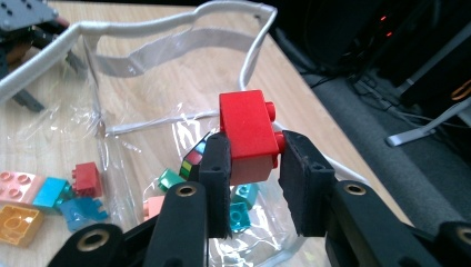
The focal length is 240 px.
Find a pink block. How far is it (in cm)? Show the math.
Pixel: (20, 184)
Opposite edges: (20, 203), (22, 172)
Apparent size = √((22 − 20)² + (203 − 172)²) = 31 px
Real size ≈ 3.2 cm
Distance from the camera = focal length × real size / apparent size = 240 × 3.2 / 31 = 24.8 cm
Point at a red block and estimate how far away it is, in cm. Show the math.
Pixel: (86, 175)
Opposite edges: (87, 162), (87, 195)
Apparent size = 195 − 162 = 33 px
Real size ≈ 3.6 cm
Distance from the camera = focal length × real size / apparent size = 240 × 3.6 / 33 = 26.2 cm
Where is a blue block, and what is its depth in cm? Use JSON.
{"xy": [82, 214], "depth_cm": 24.7}
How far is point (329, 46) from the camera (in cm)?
158.6
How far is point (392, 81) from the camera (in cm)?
199.3
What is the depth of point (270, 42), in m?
0.590
